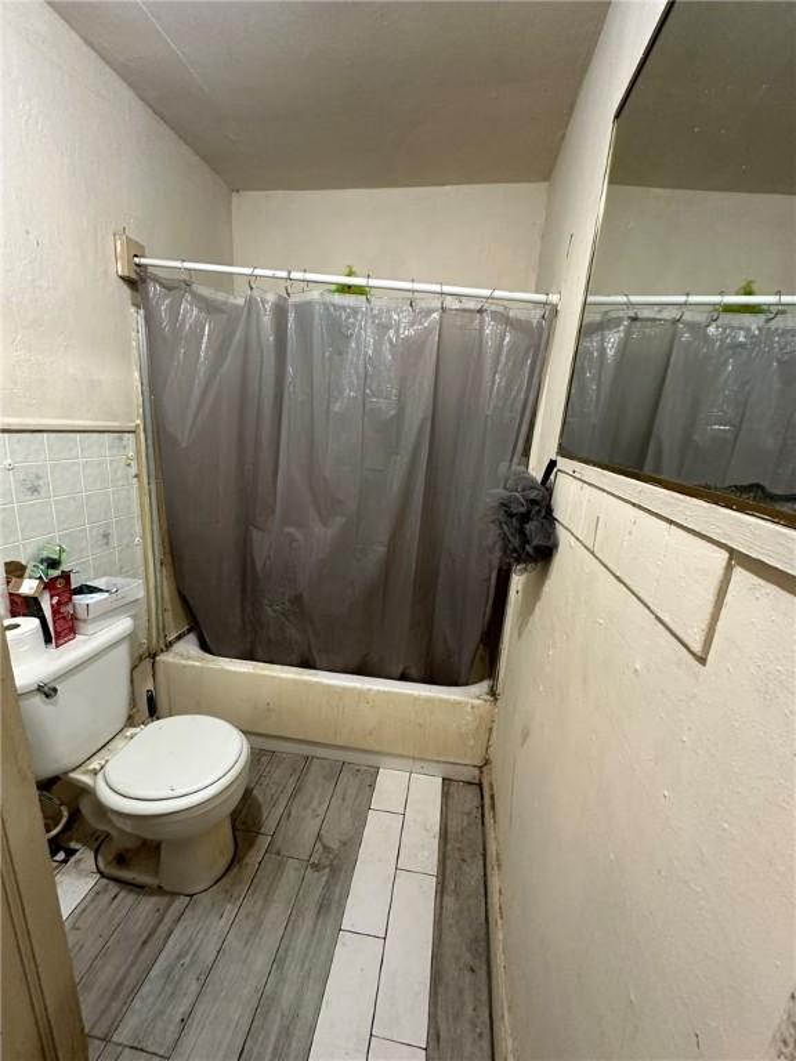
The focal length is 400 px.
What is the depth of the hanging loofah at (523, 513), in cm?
92.7
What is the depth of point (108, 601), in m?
1.215
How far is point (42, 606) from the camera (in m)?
1.066
